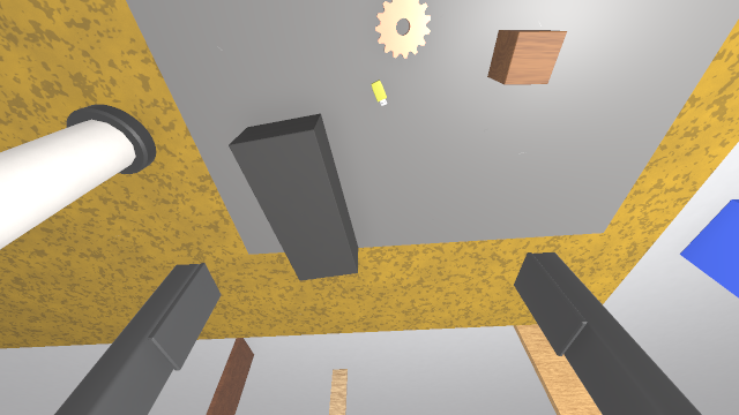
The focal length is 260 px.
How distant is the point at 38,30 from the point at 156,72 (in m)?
0.114

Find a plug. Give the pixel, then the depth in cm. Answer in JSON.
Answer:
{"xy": [379, 92], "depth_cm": 31.8}

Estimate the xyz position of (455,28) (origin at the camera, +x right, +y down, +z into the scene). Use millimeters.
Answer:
(95, -198, 285)

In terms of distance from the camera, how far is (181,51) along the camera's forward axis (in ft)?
0.960

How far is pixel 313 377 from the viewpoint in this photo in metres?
2.343

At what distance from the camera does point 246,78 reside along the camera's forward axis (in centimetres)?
31.1

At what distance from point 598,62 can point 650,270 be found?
1.959 meters

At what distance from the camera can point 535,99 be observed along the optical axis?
332 mm

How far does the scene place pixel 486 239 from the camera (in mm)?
476

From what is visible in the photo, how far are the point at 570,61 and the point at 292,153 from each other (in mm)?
347

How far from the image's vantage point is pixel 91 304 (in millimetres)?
569

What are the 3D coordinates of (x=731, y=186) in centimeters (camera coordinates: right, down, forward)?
(168.3, -9.9, 120.2)

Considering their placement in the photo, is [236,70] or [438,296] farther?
[438,296]

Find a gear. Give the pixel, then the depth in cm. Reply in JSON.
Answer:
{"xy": [413, 31], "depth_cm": 27.8}

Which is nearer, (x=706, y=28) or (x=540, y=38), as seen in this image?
(x=540, y=38)

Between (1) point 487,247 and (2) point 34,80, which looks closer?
(2) point 34,80

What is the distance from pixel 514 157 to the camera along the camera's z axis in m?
0.379

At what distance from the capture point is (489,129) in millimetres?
354

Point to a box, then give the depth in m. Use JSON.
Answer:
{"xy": [300, 194], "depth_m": 0.336}

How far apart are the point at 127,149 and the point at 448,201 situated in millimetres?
451

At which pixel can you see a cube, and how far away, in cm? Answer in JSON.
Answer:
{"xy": [525, 55], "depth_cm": 26.1}
